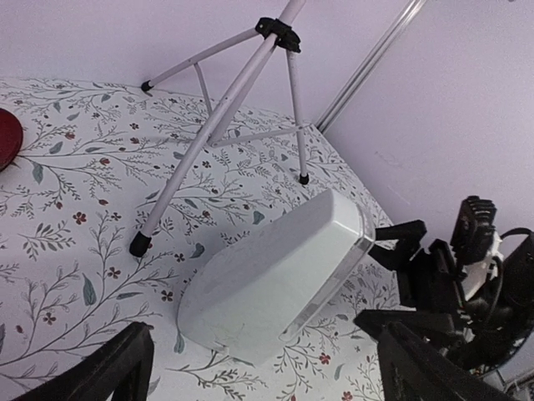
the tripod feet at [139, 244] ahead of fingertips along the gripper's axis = 172 millimetres
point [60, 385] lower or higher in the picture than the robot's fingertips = lower
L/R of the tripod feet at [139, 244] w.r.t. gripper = left
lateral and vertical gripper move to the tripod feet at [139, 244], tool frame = left by 136 millimetres, then down by 81 millimetres
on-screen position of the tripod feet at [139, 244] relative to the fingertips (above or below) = above
